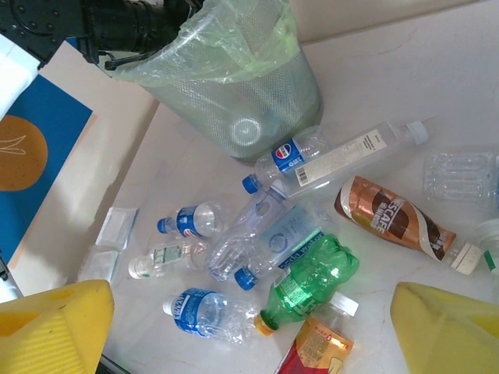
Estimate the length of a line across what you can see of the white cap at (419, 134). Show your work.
Physical span ≈ 3.0 cm
Endpoints: (413, 122), (424, 142)
Span in pixels = √((424 − 413)² + (142 − 122)²) = 23 px
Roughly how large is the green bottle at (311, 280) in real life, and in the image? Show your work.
Physical span ≈ 15.9 cm
Endpoints: (260, 332), (345, 247)
Span in pixels = √((345 − 260)² + (332 − 247)²) = 120 px
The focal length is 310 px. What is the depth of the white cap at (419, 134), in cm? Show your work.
Depth = focal length × physical span / span in pixels = 310 × 3.0 / 23 = 40.4 cm
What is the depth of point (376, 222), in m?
0.364
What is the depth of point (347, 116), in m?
0.518
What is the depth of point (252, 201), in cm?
50.5
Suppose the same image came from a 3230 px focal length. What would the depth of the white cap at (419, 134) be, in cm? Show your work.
Depth = focal length × physical span / span in pixels = 3230 × 3.0 / 23 = 421.3 cm
